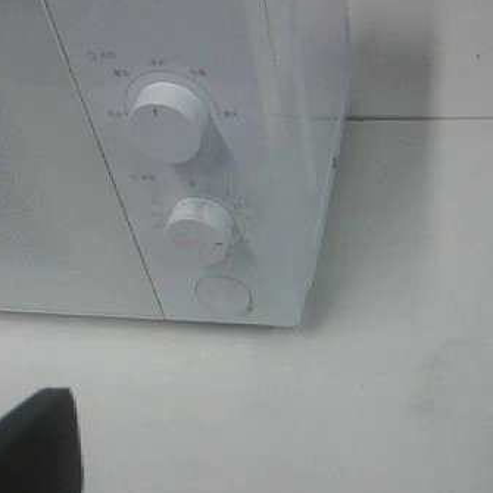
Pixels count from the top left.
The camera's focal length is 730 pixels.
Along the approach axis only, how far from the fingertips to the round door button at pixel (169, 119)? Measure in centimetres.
about 24.4 centimetres
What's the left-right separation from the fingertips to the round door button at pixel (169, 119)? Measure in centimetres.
5.3 centimetres to the left
